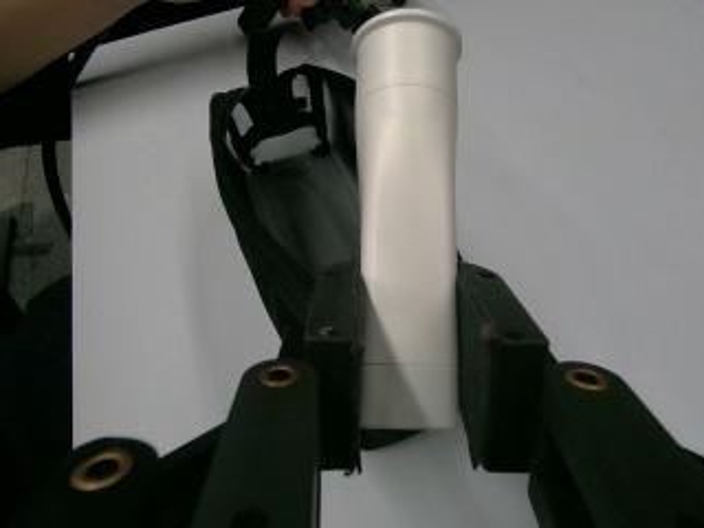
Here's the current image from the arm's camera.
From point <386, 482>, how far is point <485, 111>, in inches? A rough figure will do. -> Approx. 10in.
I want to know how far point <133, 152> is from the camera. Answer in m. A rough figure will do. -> Approx. 0.34m.
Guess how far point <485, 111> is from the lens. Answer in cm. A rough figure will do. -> Approx. 32cm.
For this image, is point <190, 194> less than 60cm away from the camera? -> Yes.
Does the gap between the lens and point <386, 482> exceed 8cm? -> Yes.
